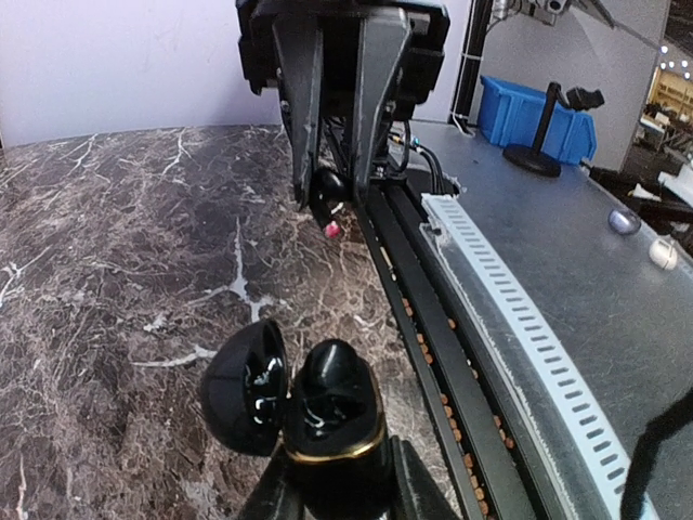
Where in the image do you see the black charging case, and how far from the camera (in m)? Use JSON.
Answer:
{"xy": [331, 416], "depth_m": 0.074}

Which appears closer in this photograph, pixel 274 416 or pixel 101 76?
pixel 274 416

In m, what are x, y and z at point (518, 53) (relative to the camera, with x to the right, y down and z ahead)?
(0.471, -0.543, 0.788)

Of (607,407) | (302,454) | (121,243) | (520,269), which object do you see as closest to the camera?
(302,454)

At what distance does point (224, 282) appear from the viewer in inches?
10.89

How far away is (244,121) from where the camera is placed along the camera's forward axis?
653 millimetres

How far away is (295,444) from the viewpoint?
6.8cm

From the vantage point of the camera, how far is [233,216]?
35.3 centimetres

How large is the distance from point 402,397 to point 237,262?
169 millimetres

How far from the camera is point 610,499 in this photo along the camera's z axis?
147 mm

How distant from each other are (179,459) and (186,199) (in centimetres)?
28.0

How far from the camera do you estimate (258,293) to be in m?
0.27

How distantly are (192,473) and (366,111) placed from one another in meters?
0.18

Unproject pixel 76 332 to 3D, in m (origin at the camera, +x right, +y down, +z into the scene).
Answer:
(-0.186, 0.050, 0.216)

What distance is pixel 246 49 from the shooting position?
0.513ft

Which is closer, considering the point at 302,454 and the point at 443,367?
the point at 302,454

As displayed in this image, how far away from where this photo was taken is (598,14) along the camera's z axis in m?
0.56

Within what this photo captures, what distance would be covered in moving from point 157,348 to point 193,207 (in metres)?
0.18

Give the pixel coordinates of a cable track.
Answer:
(527, 324)
